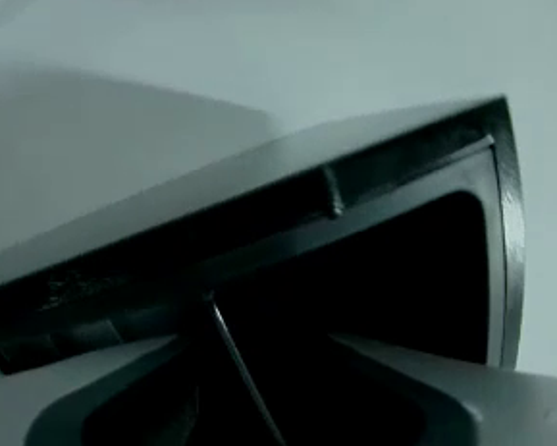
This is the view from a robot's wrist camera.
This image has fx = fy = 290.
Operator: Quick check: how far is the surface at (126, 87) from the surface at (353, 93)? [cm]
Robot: 41.3
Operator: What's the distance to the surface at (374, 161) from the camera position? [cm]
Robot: 12.0
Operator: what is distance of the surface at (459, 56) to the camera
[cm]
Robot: 49.0
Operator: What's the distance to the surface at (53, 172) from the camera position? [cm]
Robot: 47.0
